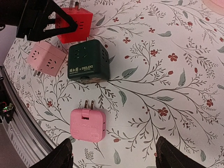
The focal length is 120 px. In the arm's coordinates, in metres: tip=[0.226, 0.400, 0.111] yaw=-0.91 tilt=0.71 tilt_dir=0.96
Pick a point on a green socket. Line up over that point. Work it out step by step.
Green socket: at (88, 61)
Where the gripper would land: (128, 128)
Error right in the image: about -0.047 m
Error up in the image: about 0.100 m
Image right, in the arm's axes = (cos(yaw), sin(yaw)) = (cos(-0.91), sin(-0.91)) = (0.614, -0.790)
Image up, in the arm's axes = (-sin(yaw), cos(yaw)) = (0.790, 0.614)
Move = error right * image right + error up * image up = -0.047 * (0.614, -0.790) + 0.100 * (0.790, 0.614) = (0.050, 0.099) m
New position = tip + move = (0.226, 0.400) + (0.050, 0.099) = (0.276, 0.499) m
Distance to move = sqrt(0.050^2 + 0.099^2) = 0.111 m
Already lined up (within 0.02 m)? 0.111 >= 0.02, so no
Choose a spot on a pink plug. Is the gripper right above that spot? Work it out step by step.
Pink plug: at (87, 124)
Where the gripper would land: (128, 128)
Error right in the image: about -0.067 m
Error up in the image: about 0.008 m
Image right, in the arm's axes = (cos(yaw), sin(yaw)) = (cos(-0.91), sin(-0.91)) = (0.614, -0.790)
Image up, in the arm's axes = (-sin(yaw), cos(yaw)) = (0.790, 0.614)
Move = error right * image right + error up * image up = -0.067 * (0.614, -0.790) + 0.008 * (0.790, 0.614) = (-0.035, 0.058) m
New position = tip + move = (0.226, 0.400) + (-0.035, 0.058) = (0.191, 0.458) m
Distance to move = sqrt((-0.035)^2 + 0.058^2) = 0.068 m
Lined up (within 0.02 m)? 0.068 >= 0.02, so no
